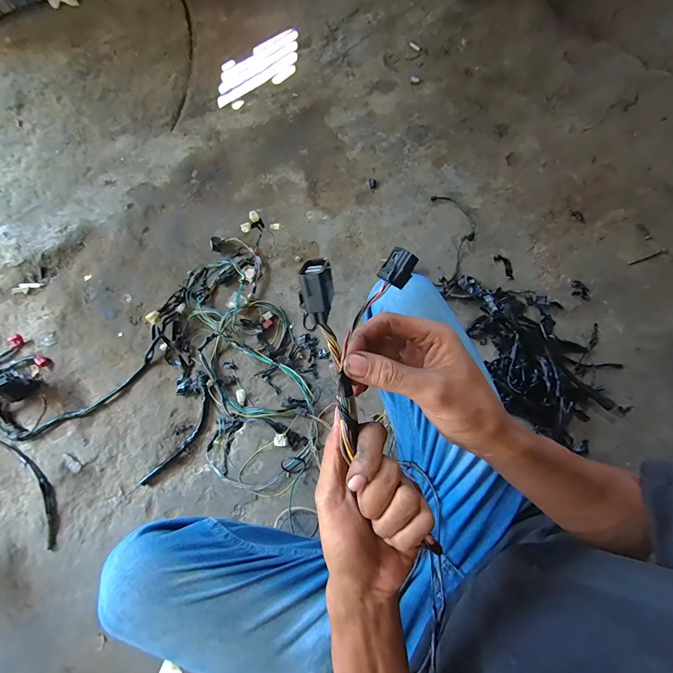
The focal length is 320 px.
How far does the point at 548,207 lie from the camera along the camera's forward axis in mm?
910

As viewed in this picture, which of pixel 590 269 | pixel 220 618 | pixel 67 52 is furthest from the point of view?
pixel 67 52

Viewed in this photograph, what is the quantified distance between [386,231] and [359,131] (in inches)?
14.44

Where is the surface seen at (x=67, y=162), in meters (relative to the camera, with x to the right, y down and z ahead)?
(-0.775, -0.503, 0.930)

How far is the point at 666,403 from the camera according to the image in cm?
74.3

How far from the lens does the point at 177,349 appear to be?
79.7cm

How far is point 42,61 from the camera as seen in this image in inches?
40.54

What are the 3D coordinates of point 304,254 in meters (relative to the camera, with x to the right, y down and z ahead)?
(-0.086, -0.222, 0.874)

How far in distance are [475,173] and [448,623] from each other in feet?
3.321

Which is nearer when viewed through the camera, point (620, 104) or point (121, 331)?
point (121, 331)

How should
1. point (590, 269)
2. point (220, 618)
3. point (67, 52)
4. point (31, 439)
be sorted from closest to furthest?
point (220, 618), point (31, 439), point (590, 269), point (67, 52)

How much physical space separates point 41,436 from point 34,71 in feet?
3.729

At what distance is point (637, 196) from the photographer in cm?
90.9

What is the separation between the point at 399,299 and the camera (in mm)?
431

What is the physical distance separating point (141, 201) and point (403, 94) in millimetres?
862

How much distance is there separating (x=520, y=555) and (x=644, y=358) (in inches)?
28.24

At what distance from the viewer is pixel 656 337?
0.787 meters

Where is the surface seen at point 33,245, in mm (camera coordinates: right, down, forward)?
(-806, -242, 857)

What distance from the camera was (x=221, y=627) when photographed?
342 mm

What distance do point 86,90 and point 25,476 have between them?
1120 mm

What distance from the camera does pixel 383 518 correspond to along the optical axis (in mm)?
228

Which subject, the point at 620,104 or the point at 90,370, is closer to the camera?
the point at 90,370

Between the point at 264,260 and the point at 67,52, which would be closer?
the point at 264,260
